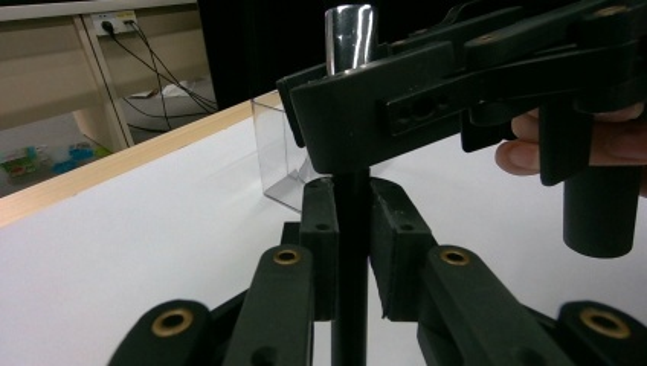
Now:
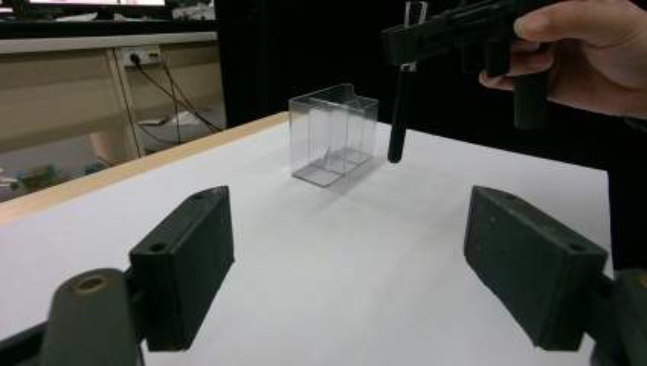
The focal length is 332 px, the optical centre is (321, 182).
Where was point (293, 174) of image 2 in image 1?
[265, 193]
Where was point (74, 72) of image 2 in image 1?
[38, 45]
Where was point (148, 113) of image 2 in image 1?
[130, 88]
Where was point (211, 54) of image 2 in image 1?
[195, 19]
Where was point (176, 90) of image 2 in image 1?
[157, 62]
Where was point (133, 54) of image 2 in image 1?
[105, 21]
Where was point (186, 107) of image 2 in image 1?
[171, 81]
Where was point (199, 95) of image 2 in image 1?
[185, 65]
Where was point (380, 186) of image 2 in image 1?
hidden
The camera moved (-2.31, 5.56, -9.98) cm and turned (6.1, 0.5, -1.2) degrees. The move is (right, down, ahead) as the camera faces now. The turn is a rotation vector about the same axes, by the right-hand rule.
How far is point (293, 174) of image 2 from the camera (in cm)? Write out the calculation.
Match in image 1: (265, 193)
Lens distortion: small
With the camera's turn undone = (265, 193) rotated by (-6.1, -0.5, 1.2) degrees = (261, 227)
Parallax in y = 227 - 174 = 53 px
Pixels from centre = 227 - 182 = 45 px
Depth = (focal length × move down - pixels from centre × move ahead) / parallax = (332 × 5.56 - 45 × (-9.98)) / 53 = (1845.92 - (-449.1)) / 53 = 2295.02 / 53 = 43.3 cm
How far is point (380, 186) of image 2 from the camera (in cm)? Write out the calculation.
Match in image 1: hidden, so can't triangulate
Depth by eye ≈ 42.1 cm
